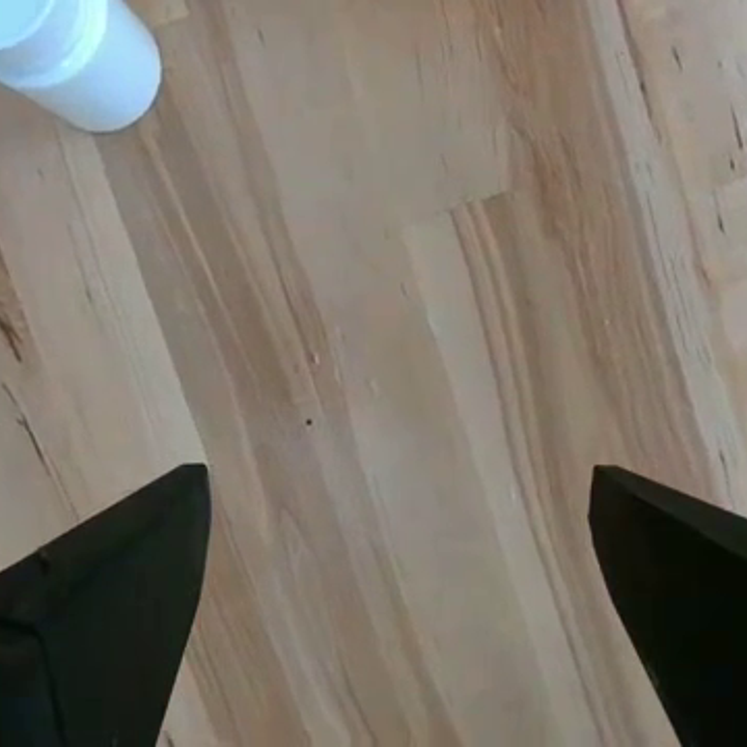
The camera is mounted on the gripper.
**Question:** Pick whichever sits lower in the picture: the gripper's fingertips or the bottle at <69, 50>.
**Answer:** In the picture, the gripper's fingertips appear lower than the bottle at <69, 50>.

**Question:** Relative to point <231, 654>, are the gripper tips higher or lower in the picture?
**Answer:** In the picture, the gripper tips appear higher than point <231, 654>.

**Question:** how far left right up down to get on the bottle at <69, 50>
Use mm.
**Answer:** Approximately 80 millimeters to the left and 73 millimeters up.

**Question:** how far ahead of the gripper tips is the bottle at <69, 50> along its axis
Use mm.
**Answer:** Something like 89 millimeters.

